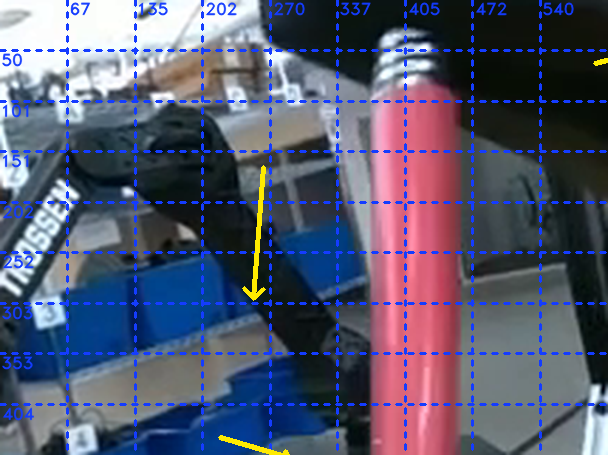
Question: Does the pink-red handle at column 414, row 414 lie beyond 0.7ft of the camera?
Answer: no

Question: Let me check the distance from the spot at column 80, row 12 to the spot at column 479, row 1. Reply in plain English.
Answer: Estimated: 13.8ft.

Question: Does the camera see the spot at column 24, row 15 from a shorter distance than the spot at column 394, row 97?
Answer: no

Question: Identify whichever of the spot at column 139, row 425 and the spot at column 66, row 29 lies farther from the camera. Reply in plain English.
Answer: That's the spot at column 66, row 29.

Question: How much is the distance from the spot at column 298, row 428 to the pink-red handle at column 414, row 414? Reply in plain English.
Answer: Looks like 11.4ft.

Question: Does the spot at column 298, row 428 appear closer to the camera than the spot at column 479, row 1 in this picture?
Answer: no

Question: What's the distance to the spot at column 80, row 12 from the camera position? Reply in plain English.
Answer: Depth: 13.4ft.

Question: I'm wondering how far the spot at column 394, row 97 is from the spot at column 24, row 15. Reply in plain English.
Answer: Around 13.9ft.

